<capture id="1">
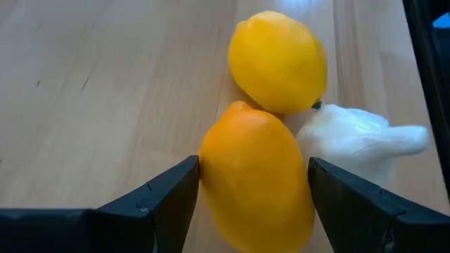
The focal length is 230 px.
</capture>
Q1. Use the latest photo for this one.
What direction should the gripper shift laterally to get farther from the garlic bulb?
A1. left

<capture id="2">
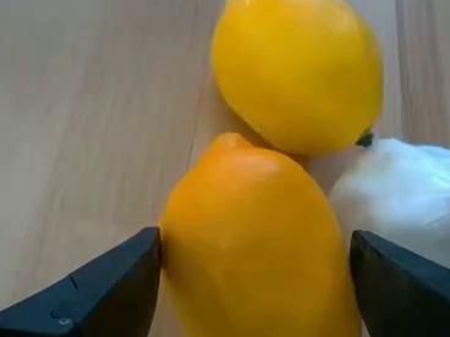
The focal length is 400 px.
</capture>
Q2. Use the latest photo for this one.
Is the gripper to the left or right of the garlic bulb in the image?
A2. left

